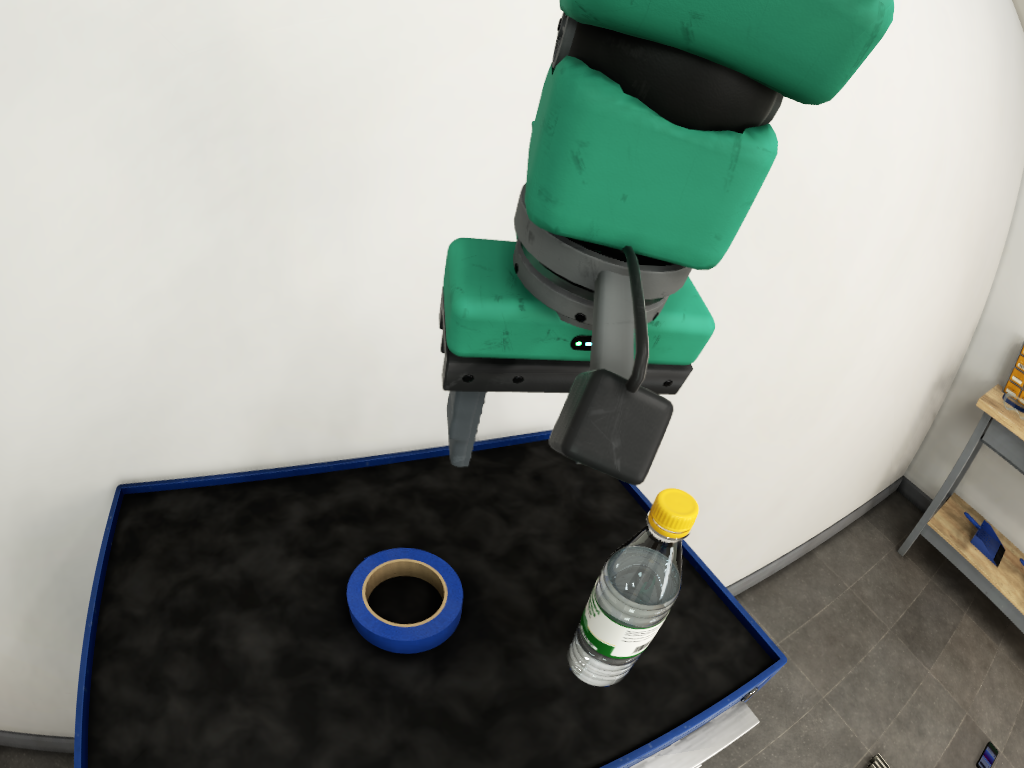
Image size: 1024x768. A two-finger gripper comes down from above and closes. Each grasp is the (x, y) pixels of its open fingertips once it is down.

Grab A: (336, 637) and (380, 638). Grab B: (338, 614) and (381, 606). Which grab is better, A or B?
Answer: B

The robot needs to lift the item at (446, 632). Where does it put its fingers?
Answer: [[338, 602], [380, 603]]

